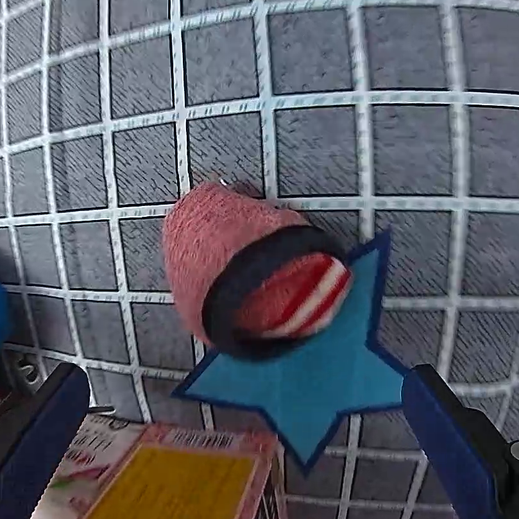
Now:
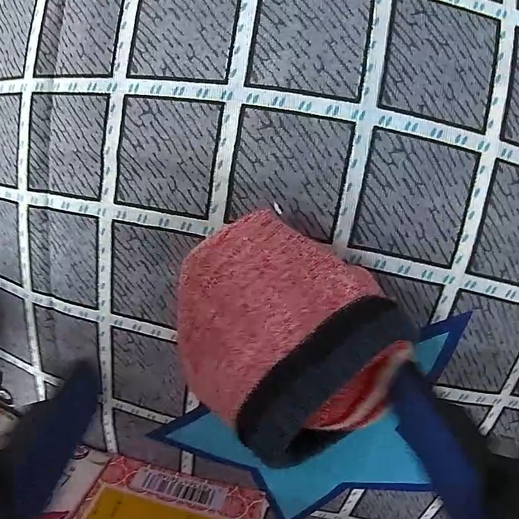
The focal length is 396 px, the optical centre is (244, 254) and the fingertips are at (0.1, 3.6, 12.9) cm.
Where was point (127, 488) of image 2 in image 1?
[159, 444]
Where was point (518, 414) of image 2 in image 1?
[476, 315]
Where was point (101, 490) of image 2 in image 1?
[138, 448]
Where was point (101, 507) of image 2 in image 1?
[137, 459]
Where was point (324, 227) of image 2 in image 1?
[257, 187]
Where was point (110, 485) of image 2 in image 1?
[146, 444]
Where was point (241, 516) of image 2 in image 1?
[255, 452]
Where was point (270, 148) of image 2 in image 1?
[209, 143]
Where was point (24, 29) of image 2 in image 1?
[36, 101]
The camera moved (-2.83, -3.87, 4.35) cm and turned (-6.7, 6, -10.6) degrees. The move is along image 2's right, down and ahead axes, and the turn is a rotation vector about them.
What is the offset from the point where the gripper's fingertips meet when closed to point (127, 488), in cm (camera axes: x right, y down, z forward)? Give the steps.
Match in image 1: (159, 444)
Lens distortion: too large to triangulate
Depth by eye: about 15.2 cm
Right of the camera: about -5.3 cm
Down from the camera: about 10.7 cm
Offset = (right, down, depth) - fingertips = (-5.3, 10.7, 15.2) - (0.1, 3.6, 12.9) = (-5.4, 7.1, 2.3) cm
Would the fingertips close on that exact spot? no
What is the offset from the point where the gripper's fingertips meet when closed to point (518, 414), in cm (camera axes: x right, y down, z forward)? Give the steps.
Match in image 1: (476, 315)
Lens distortion: too large to triangulate
Depth by eye: about 12.0 cm
Right of the camera: about 10.9 cm
Down from the camera: about 6.4 cm
Offset = (right, down, depth) - fingertips = (10.9, 6.4, 12.0) - (0.1, 3.6, 12.9) = (10.8, 2.8, -0.9) cm
Would the fingertips close on that exact spot? no
